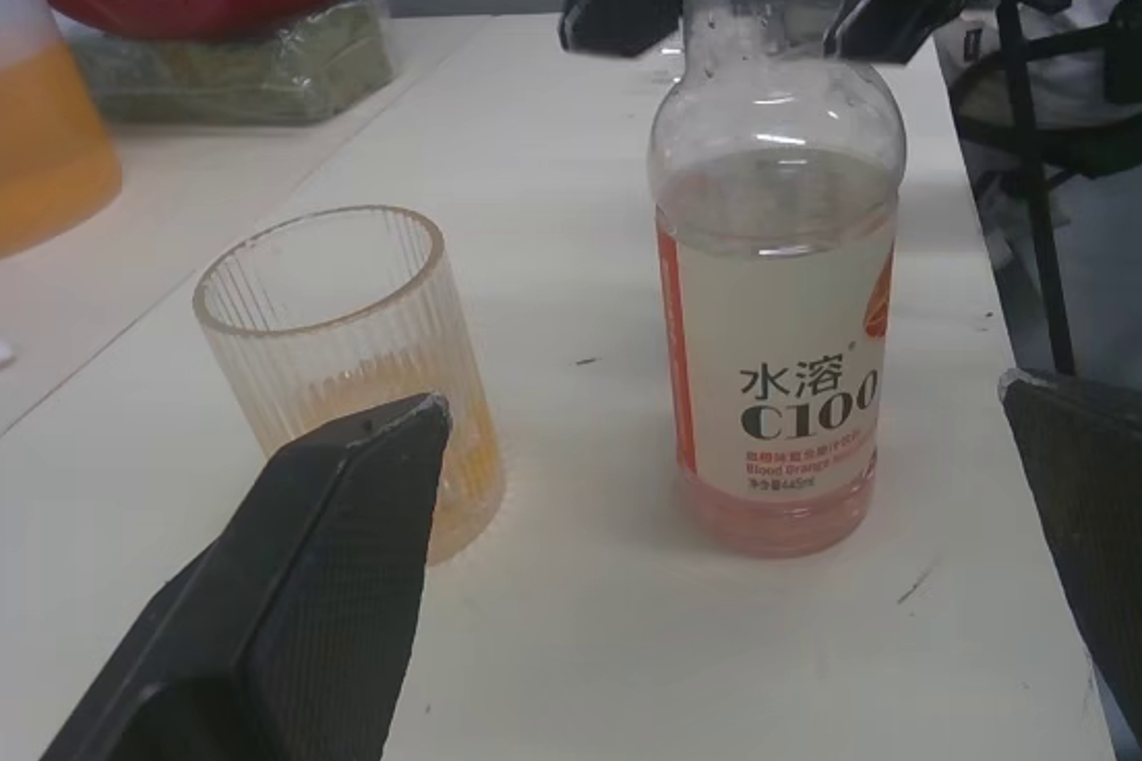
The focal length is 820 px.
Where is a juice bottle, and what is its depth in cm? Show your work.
Position in the image: (778, 139)
Opposite edges: (654, 197), (896, 197)
Size in pixels = 896 - 654 = 242 px
Actual size ~ 5.6 cm
Depth = focal length * actual size / size in pixels = 820 * 5.6 / 242 = 19.0 cm
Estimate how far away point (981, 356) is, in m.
0.304
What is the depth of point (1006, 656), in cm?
20.7
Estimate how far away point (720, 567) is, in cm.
23.9
